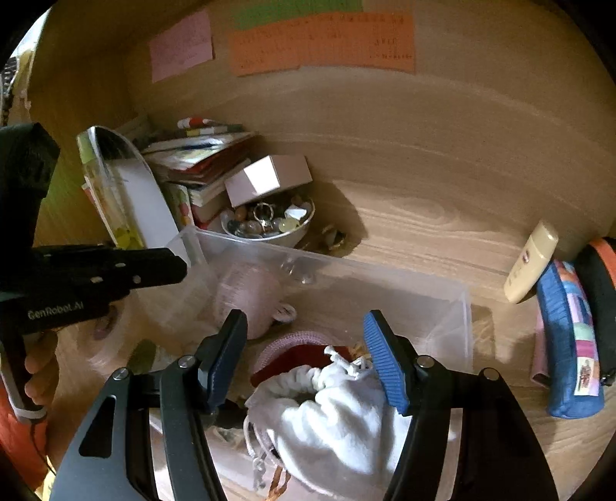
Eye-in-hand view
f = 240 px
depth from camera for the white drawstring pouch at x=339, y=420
0.063 metres

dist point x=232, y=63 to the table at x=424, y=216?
0.299 metres

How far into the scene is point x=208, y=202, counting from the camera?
0.246 metres

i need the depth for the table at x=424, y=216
0.249 metres

